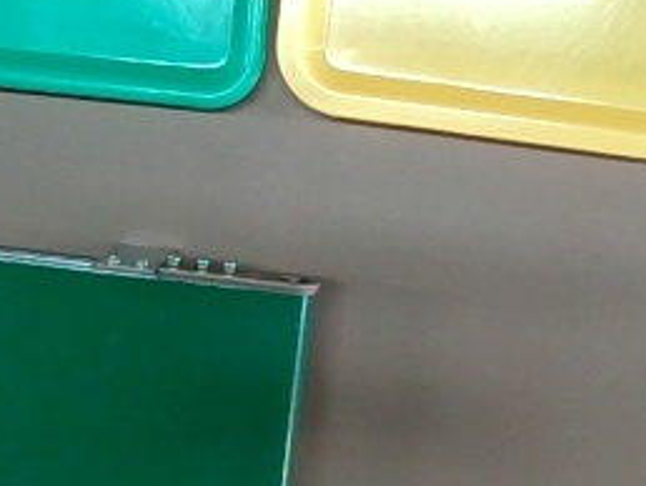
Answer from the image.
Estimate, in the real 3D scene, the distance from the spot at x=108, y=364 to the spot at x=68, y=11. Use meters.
Roughly 0.199m.

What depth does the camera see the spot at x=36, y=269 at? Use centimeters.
About 50.1cm.

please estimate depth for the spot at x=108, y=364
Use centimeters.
Close to 50.8cm.

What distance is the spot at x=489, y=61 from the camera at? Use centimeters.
Approximately 54.2cm.

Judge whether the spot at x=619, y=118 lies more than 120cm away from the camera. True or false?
false

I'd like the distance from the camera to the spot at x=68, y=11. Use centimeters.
Close to 54.9cm.

